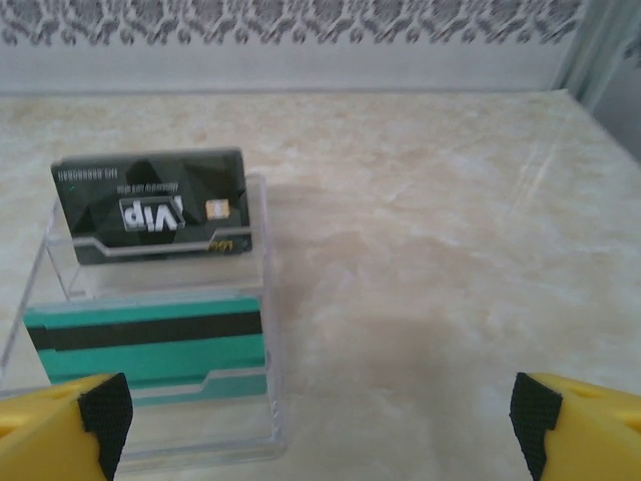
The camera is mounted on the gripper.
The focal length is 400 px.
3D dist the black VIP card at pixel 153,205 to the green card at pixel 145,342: 6.8 cm.
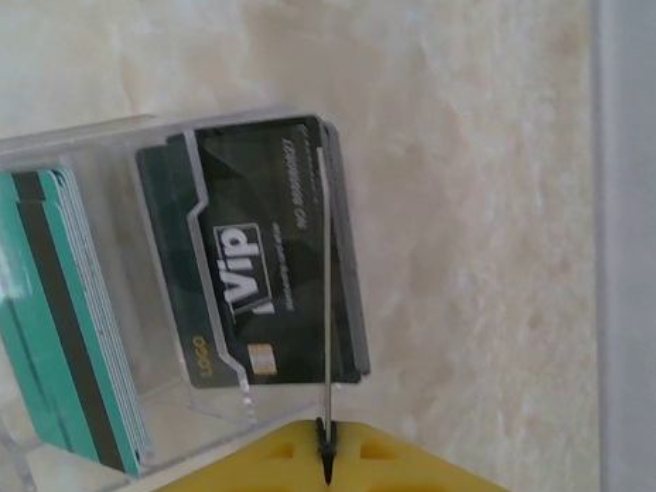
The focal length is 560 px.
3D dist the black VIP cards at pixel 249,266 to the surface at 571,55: 30.2 cm.
